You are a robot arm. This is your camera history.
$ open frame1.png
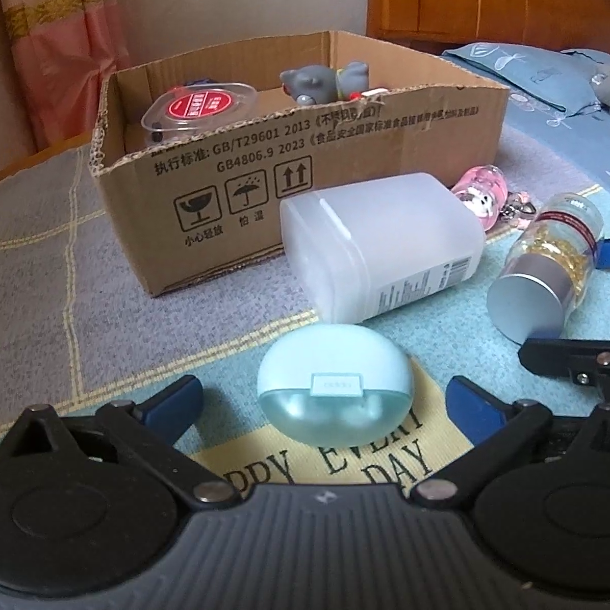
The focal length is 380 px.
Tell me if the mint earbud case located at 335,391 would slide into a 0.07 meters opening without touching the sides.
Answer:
Yep.
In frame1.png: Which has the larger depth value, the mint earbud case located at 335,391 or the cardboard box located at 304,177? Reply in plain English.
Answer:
I'd go with the cardboard box.
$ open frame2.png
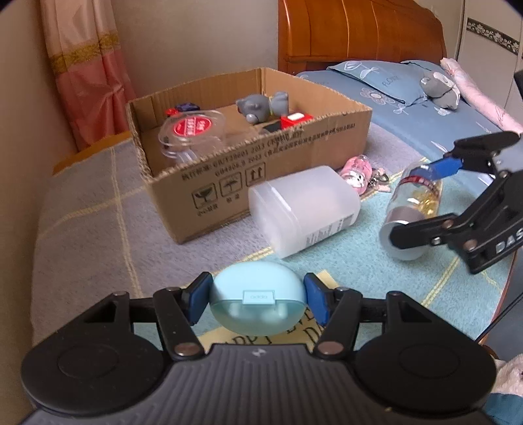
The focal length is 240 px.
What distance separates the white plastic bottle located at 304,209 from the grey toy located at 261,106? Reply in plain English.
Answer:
Around 0.189 meters.
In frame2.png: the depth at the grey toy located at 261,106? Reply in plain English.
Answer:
It's 0.305 meters away.
